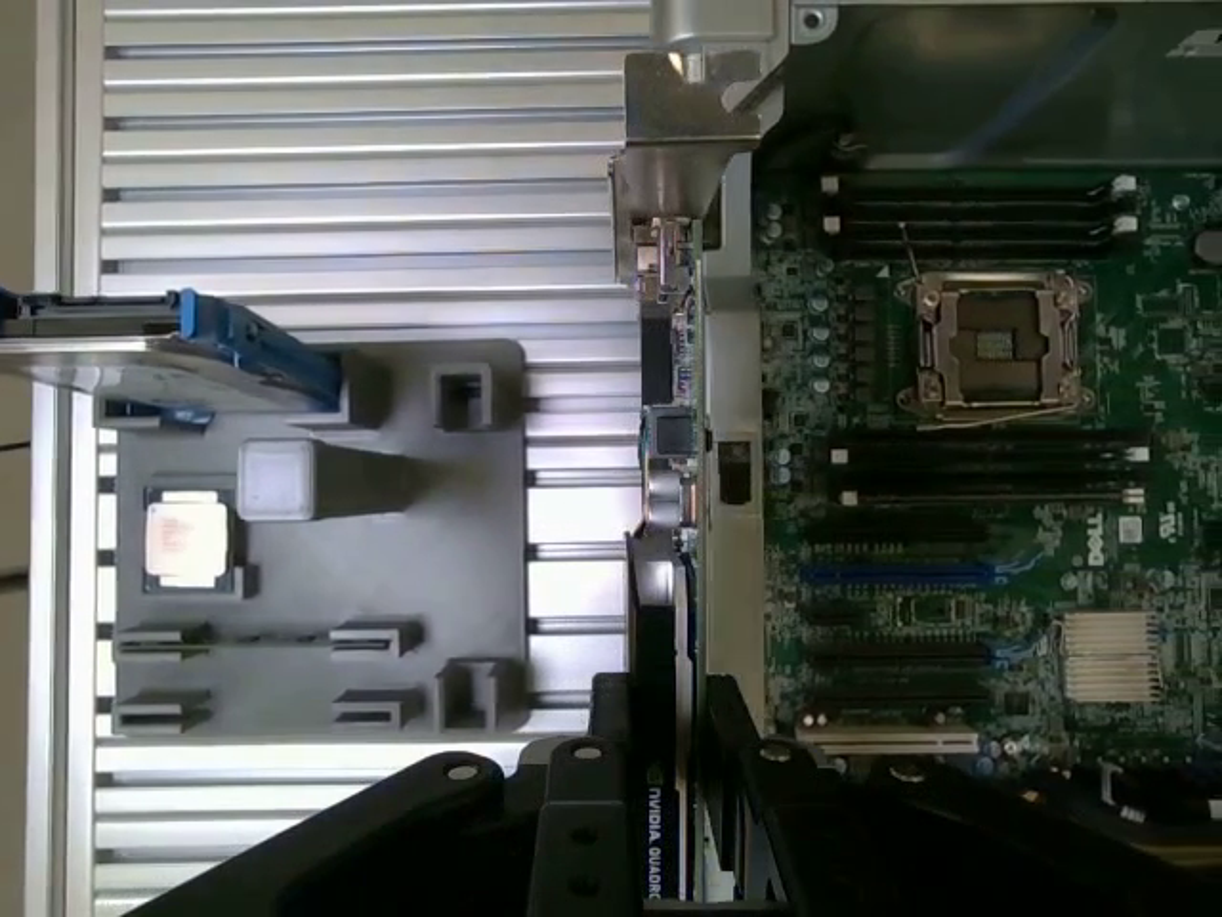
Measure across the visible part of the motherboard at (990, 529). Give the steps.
True size ≈ 30.3 cm
Edges: (987, 174), (993, 774)
Size in pixels = √((993 - 987)² + (774 - 174)²) = 600 px
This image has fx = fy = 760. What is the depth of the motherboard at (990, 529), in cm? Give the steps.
Distance = focal length × true size / size in pixels = 760 × 30.3 / 600 = 38.4 cm
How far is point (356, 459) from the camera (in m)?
0.318
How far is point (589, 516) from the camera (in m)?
0.403
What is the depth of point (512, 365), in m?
0.402
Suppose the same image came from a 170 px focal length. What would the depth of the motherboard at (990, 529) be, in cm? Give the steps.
Distance = focal length × true size / size in pixels = 170 × 30.3 / 600 = 8.6 cm
